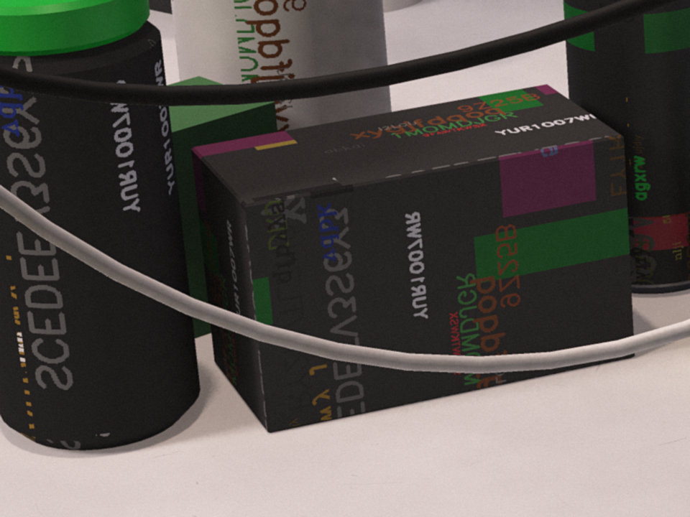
Estimate depth: the point at (178, 2).
981 mm
The box located at (415, 248) closer than 1600 mm to the lens?
Yes
The point at (595, 8) — depth?
908 mm
Estimate depth: the point at (98, 280).
833 mm
Quick one: depth of the point at (121, 180)?
827 mm
How far from the camera would you say the point at (111, 450) is?
857 mm
I want to know how far the box located at (415, 248) is from the point at (595, 8).
113 mm
